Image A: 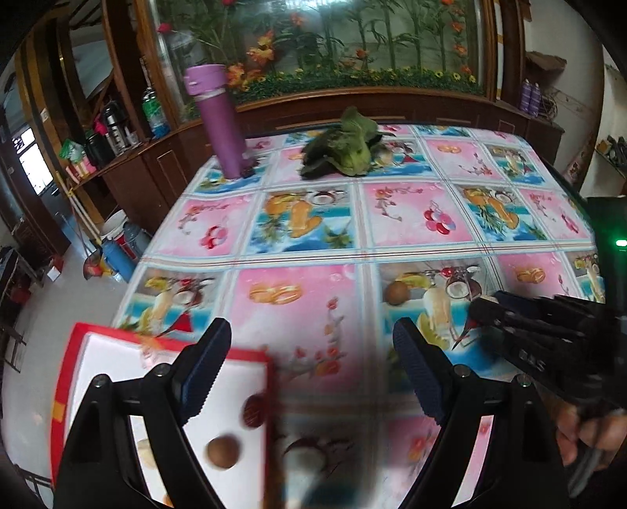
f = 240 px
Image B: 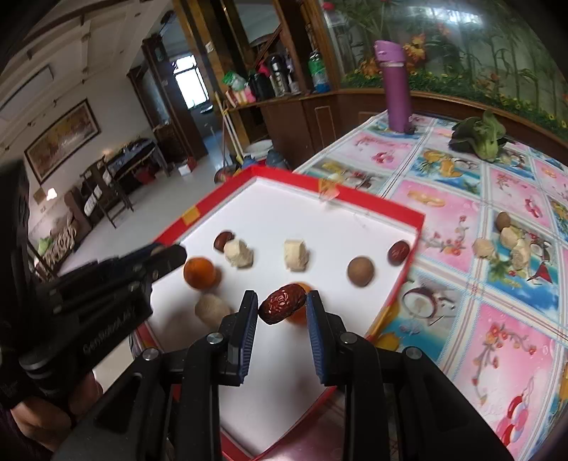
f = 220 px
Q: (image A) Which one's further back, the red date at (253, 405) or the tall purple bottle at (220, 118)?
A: The tall purple bottle.
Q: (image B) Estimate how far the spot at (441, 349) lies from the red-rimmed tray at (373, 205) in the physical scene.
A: 162 millimeters.
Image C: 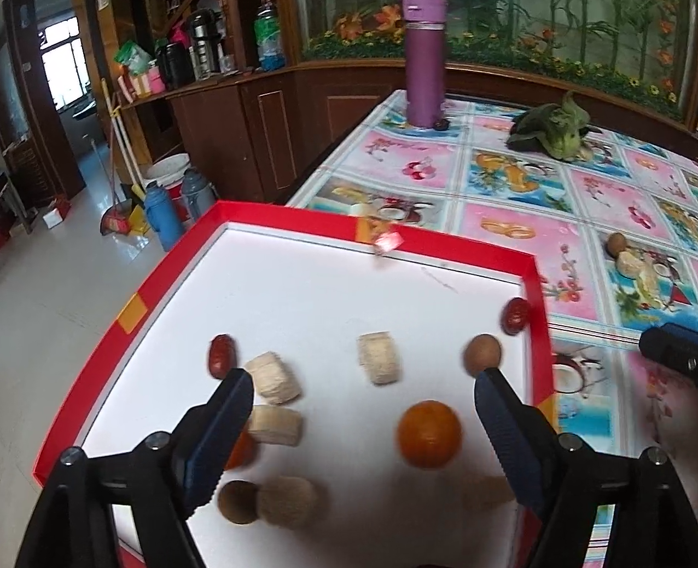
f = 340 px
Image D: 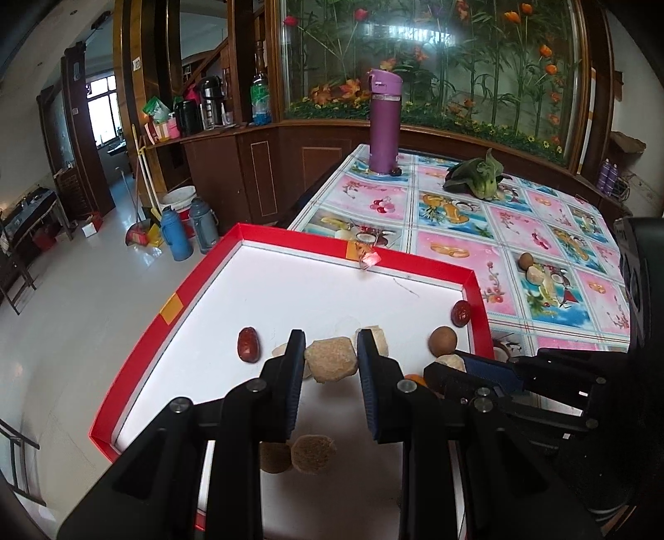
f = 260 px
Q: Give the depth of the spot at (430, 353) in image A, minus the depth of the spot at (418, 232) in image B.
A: -108 millimeters.
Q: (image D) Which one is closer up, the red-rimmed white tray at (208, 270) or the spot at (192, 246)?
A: The red-rimmed white tray at (208, 270).
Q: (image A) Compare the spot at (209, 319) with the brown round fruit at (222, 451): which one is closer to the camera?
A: The brown round fruit at (222, 451).
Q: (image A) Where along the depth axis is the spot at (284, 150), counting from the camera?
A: 446 millimeters.
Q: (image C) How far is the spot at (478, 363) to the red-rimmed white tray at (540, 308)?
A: 59 millimeters.
